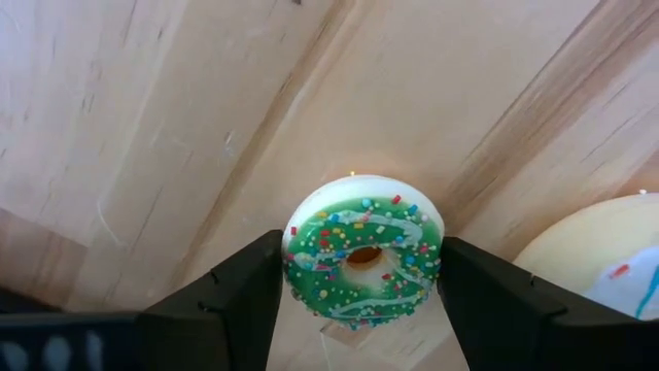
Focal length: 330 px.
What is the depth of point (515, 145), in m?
0.099
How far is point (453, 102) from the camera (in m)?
0.094
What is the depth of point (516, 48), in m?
0.088
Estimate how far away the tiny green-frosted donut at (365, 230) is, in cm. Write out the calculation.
Physical size ~ 4.6 cm
Edges: (289, 222), (436, 277)
Apparent size = sqrt((436 - 289)**2 + (277 - 222)**2) = 157 px
Distance = focal length * physical size / apparent size = 330 * 4.6 / 157 = 9.7 cm
